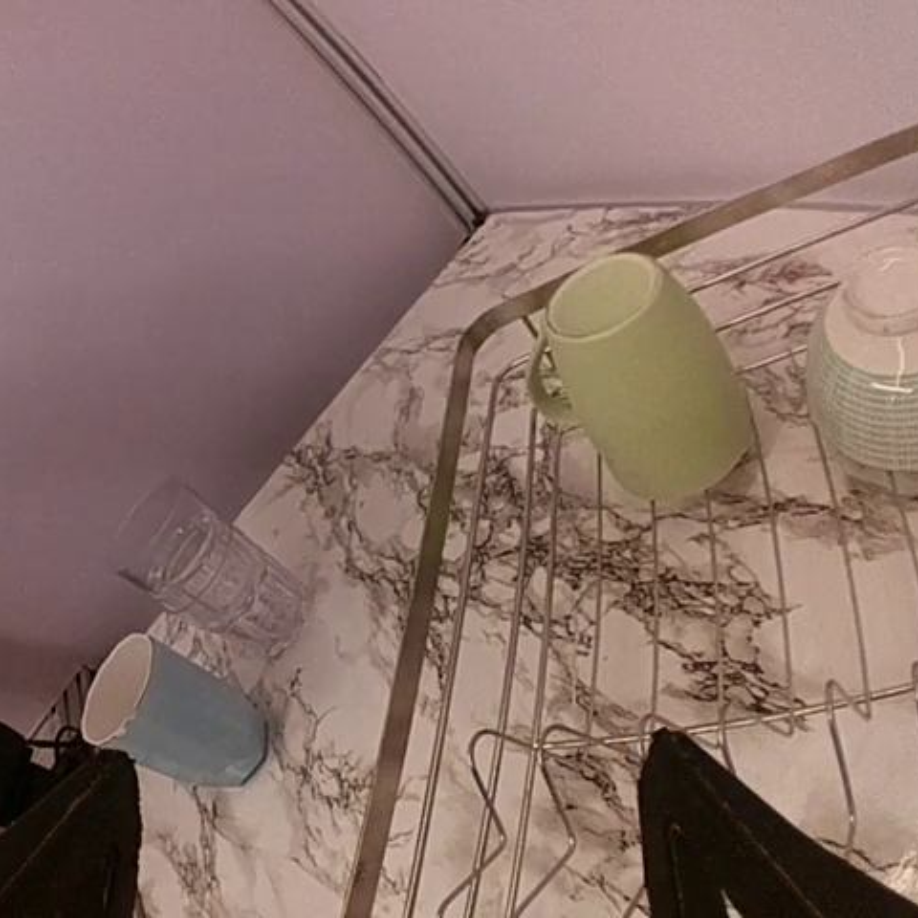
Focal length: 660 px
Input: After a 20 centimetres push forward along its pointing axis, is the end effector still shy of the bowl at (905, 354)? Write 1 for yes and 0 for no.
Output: 0
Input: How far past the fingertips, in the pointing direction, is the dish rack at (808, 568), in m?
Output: It's 0.144 metres.
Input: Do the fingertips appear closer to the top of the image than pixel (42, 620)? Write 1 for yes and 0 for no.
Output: 0.
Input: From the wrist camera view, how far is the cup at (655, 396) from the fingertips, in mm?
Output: I'd put it at 217 millimetres.
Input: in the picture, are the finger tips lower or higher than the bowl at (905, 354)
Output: In the picture, the finger tips appear lower than the bowl at (905, 354).
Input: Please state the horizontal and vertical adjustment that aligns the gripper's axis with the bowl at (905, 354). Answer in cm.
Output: The alignment correction needed for the bowl at (905, 354) in the gripper frame is 21.0 centimetres to the right and 3.5 centimetres up.
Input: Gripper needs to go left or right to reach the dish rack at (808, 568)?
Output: Easy: right.
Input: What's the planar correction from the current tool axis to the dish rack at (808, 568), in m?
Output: You'd move 0.197 metres to the right and 0.071 metres down.
